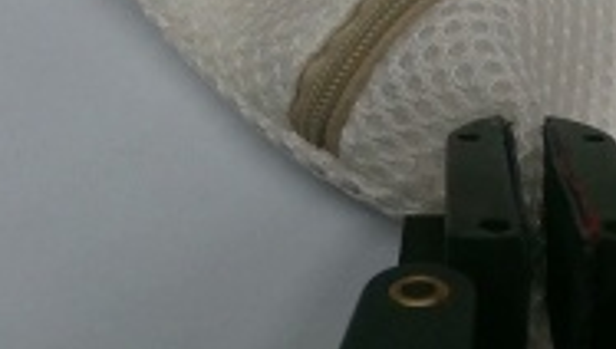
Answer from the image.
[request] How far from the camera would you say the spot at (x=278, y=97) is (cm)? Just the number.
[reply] 11.2
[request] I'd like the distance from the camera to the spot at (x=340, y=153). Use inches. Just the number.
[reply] 4.3
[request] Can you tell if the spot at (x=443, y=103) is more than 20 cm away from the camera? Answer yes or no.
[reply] no
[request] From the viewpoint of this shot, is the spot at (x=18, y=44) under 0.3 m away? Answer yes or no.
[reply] yes
